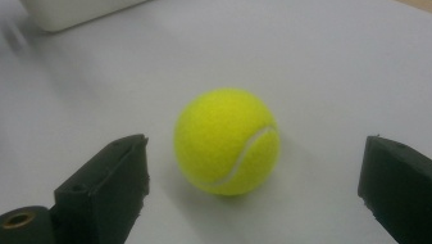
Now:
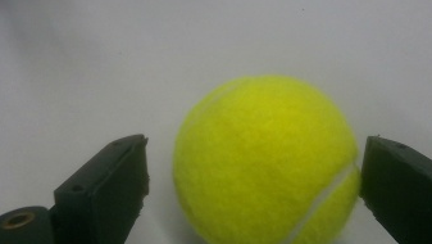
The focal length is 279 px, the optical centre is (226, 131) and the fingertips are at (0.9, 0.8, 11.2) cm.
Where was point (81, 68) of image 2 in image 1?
[99, 100]
